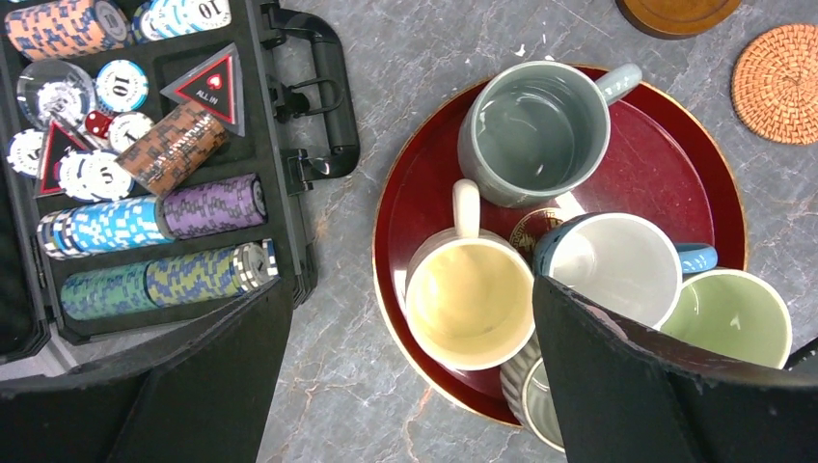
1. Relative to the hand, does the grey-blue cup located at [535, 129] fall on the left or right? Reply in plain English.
Right, judging by the image.
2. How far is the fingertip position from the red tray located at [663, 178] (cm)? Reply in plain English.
I estimate 30.3 cm.
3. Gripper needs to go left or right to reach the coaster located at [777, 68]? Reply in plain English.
Right for the coaster located at [777, 68].
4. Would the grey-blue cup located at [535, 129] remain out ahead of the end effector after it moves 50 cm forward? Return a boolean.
False
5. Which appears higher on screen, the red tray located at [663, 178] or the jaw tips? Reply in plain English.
The red tray located at [663, 178] is higher in the photo.
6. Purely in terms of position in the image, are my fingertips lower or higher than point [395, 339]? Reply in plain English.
In the image, the fingertips appear higher than point [395, 339].
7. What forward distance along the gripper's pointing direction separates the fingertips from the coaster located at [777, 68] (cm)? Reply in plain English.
That'd be 24.2 cm.
